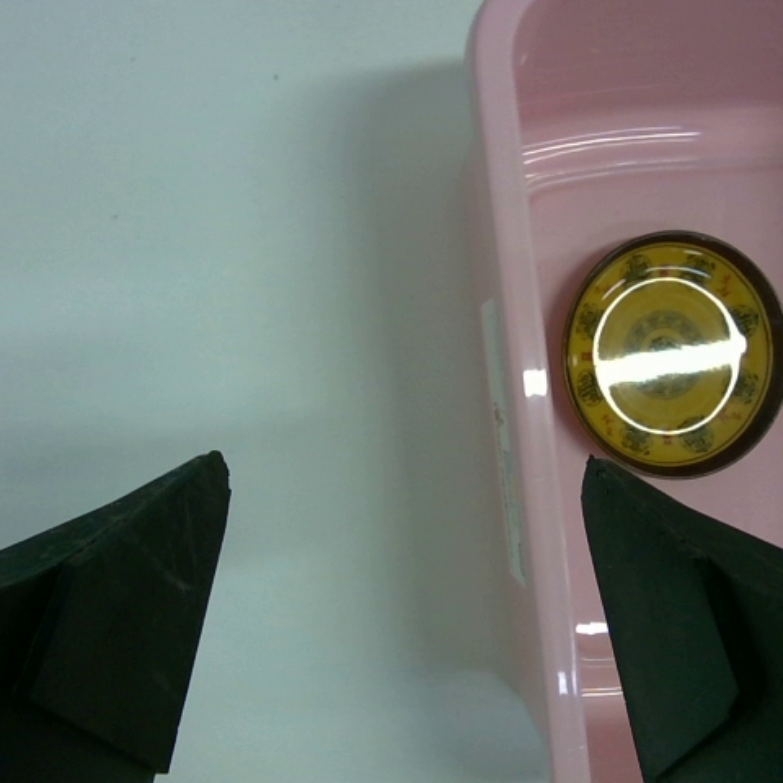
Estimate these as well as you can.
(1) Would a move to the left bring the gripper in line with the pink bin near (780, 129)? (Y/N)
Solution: N
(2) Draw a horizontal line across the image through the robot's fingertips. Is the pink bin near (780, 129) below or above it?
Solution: above
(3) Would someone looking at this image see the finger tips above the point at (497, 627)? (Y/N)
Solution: Y
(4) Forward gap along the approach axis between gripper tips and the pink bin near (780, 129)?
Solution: 311 mm
